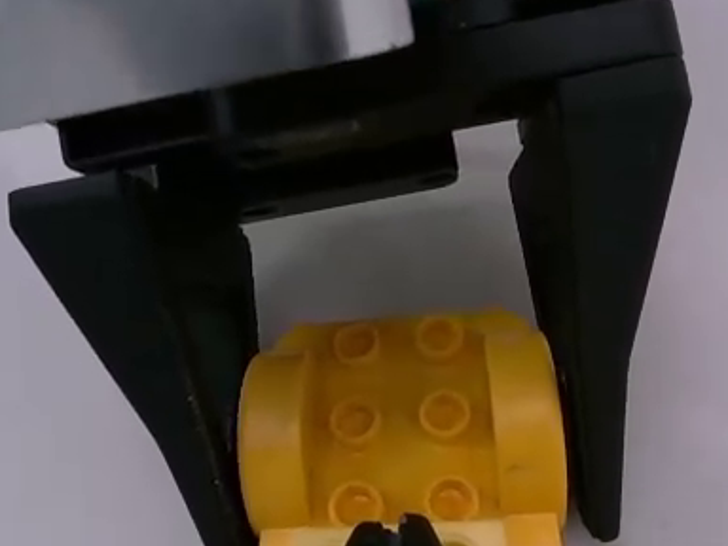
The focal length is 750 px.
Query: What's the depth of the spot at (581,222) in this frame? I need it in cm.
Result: Maybe 10.7 centimetres.
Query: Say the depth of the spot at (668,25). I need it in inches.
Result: Around 4.0 inches.
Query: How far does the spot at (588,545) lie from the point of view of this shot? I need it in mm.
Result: Roughly 139 millimetres from the viewpoint.
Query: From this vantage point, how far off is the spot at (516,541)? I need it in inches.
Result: Around 4.5 inches.
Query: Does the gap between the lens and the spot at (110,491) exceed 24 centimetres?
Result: No
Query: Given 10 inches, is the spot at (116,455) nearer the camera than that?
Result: Yes
